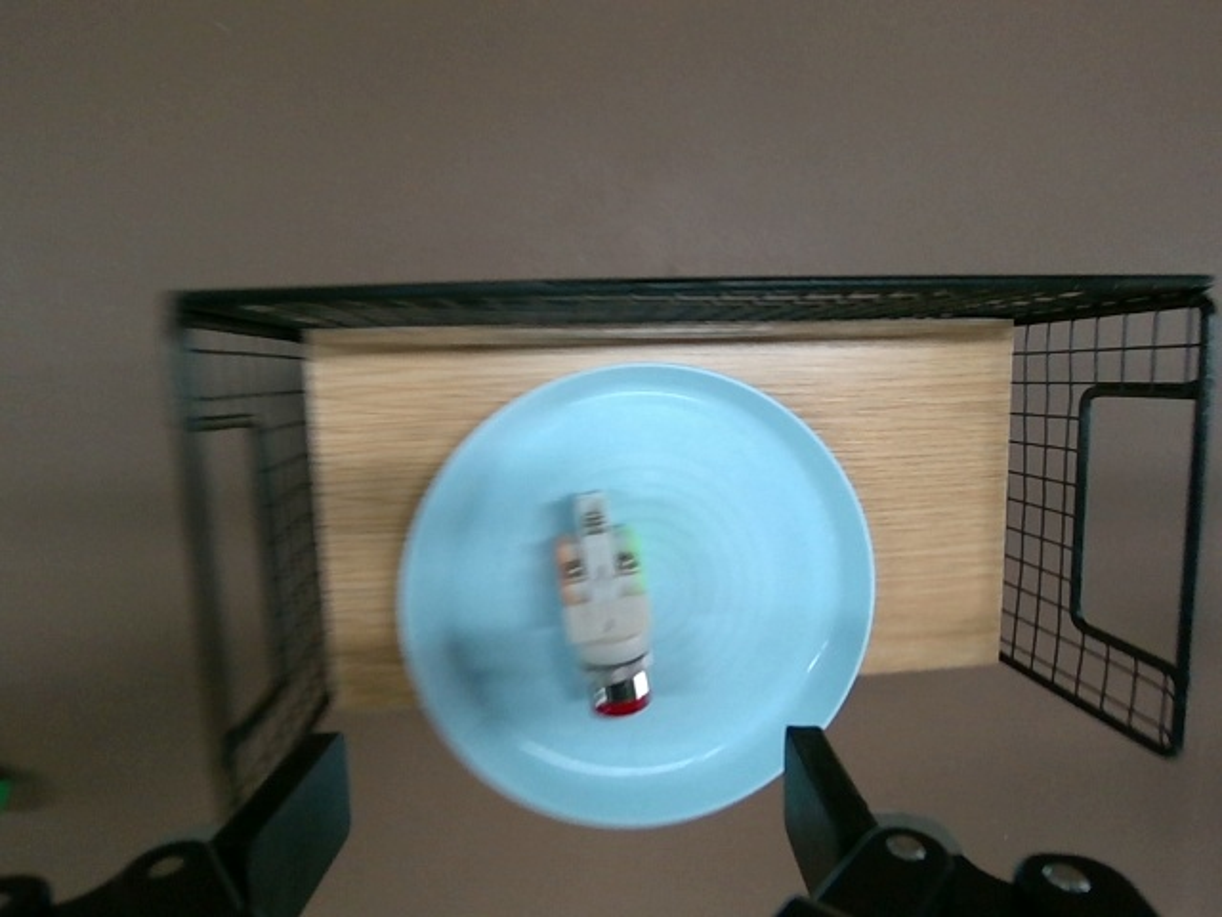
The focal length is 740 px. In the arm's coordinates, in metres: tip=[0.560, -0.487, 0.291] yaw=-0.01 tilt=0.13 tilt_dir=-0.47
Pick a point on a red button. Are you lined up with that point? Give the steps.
Red button: at (610, 619)
Where the gripper would land: (553, 580)
Gap right in the image ≈ 0.019 m
Gap up in the image ≈ -0.009 m
Image right, in the arm's axes = (cos(yaw), sin(yaw)) = (cos(-0.01), sin(-0.01)) = (1.000, -0.010)
Image up, in the arm's axes = (-sin(yaw), cos(yaw)) = (0.010, 1.000)
Move = gap right · image right + gap up · image up = 0.019 · (1.000, -0.010) + (-0.009) · (0.010, 1.000) = (0.019, -0.009) m
Goal = tip + move = (0.560, -0.487) + (0.019, -0.009) = (0.579, -0.496) m
Length of the move = √(0.019² + (-0.009)²) = 0.021 m
Lined up (within 0.02 m)? 0.021 ≥ 0.02, so no
